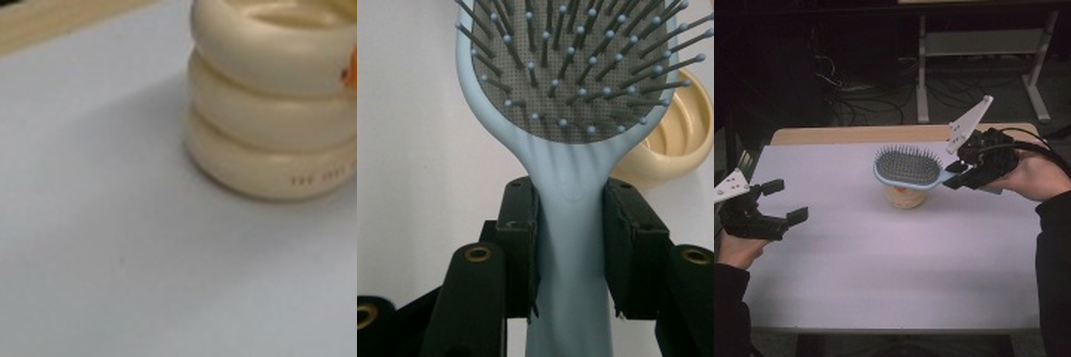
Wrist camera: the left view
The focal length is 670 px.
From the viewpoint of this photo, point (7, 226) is 13.1 inches away.
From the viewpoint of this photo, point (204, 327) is 11.4 inches away.
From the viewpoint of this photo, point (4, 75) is 17.1 inches away.
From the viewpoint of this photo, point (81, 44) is 18.5 inches away.
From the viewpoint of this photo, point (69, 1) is 22.0 inches away.
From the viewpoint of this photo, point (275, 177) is 13.1 inches away.
